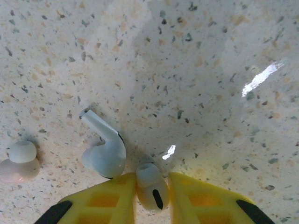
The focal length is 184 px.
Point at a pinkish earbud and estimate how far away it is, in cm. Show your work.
Location: (17, 162)
Endpoints: (19, 141), (19, 182)
Size in pixels = 182 - 141 = 41 px
Actual size: about 2.2 cm
Distance = focal length * actual size / size in pixels = 184 * 2.2 / 41 = 9.9 cm
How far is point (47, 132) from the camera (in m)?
0.094
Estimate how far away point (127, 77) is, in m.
0.074
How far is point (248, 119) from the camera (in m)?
0.072
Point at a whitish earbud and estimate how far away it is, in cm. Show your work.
Location: (150, 190)
Endpoints: (150, 162), (154, 210)
Size in pixels = sqrt((154 - 150)^2 + (210 - 162)^2) = 48 px
Actual size: about 2.2 cm
Distance = focal length * actual size / size in pixels = 184 * 2.2 / 48 = 8.4 cm
